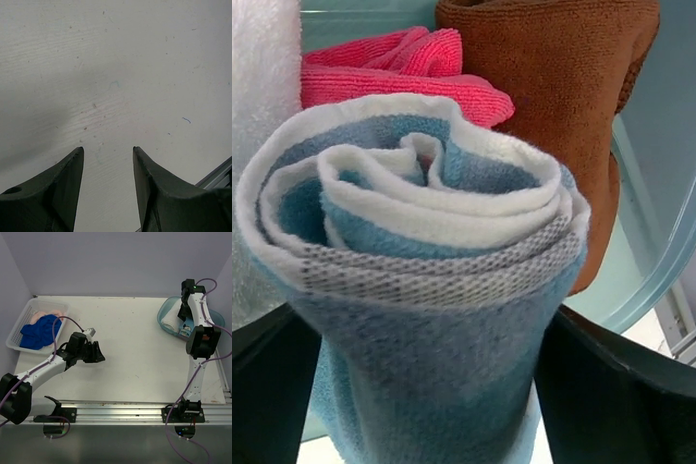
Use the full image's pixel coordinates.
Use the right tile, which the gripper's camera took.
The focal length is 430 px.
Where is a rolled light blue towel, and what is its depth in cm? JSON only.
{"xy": [418, 286], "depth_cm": 6.9}
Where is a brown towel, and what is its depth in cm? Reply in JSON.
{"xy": [560, 57], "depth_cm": 16.3}
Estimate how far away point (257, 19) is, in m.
0.118
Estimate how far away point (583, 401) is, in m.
0.092
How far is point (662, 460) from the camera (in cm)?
6.2
